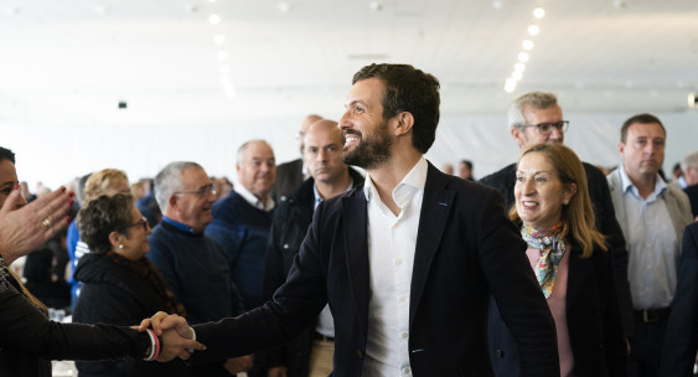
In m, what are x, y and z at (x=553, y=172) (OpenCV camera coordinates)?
(0.88, -0.07, 3.33)

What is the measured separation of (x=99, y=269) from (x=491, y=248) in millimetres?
1844

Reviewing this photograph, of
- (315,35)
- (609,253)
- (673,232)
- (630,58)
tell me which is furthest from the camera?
(630,58)

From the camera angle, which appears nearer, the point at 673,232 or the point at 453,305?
the point at 453,305

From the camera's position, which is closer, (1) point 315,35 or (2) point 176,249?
(2) point 176,249

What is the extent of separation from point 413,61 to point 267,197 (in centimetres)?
1146

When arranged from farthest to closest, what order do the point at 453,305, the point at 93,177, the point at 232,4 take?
the point at 232,4 > the point at 93,177 > the point at 453,305

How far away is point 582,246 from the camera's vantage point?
3.21m

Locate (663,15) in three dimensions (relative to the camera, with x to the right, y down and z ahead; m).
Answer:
(4.98, -2.74, 12.27)

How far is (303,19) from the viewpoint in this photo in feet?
40.9

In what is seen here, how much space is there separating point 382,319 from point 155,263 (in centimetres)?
188

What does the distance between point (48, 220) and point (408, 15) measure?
1063 cm

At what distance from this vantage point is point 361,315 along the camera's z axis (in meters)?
2.14

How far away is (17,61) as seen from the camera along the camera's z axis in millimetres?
15929

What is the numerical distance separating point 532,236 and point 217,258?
5.32ft

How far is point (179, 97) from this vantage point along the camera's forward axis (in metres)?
21.2

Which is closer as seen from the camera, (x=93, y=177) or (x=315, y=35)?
(x=93, y=177)

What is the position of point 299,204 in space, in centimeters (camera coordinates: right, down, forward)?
(-26, 8, 403)

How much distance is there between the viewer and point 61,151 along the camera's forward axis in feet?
63.3

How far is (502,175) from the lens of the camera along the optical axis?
3.97 meters

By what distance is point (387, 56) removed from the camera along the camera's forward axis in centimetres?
1581

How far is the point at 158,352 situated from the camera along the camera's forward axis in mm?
2544

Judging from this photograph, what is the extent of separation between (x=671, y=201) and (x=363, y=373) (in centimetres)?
288
